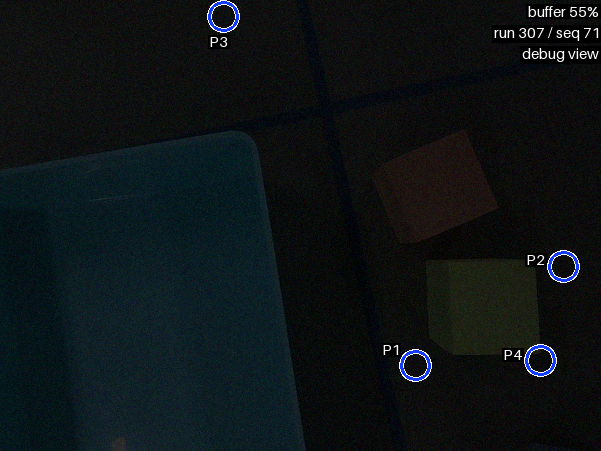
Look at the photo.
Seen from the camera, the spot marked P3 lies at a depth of 0.37 meters.
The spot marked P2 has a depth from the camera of 0.36 meters.
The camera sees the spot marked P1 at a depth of 0.35 meters.
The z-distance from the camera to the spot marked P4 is 0.35 meters.
